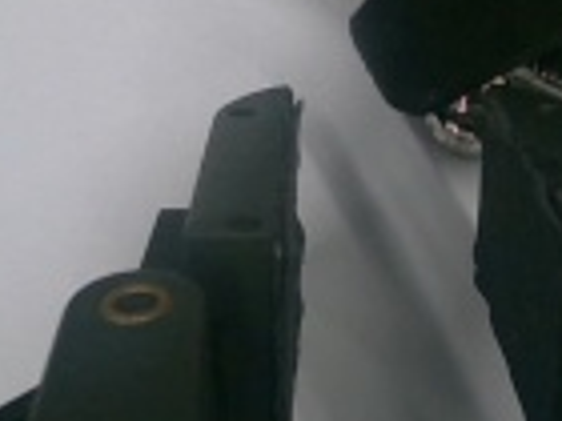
Q1. depth of the point at (262, 146)
Answer in centimetres. A rough figure will do. Digits only.
A1. 8

Q2. depth of the point at (379, 182)
Answer in centimetres. A rough figure will do. Digits only.
A2. 12

Q3. depth of the point at (367, 114)
Answer in centimetres. A rough figure will do. Digits only.
A3. 12

Q4. depth of the point at (375, 342)
Answer in centimetres. A rough figure will do. Digits only.
A4. 11

Q5. depth of the point at (439, 338)
Answer in centimetres. A rough figure will do. Digits only.
A5. 11

Q6. depth of the point at (503, 106)
Answer in centimetres. A rough figure will do. Digits only.
A6. 9

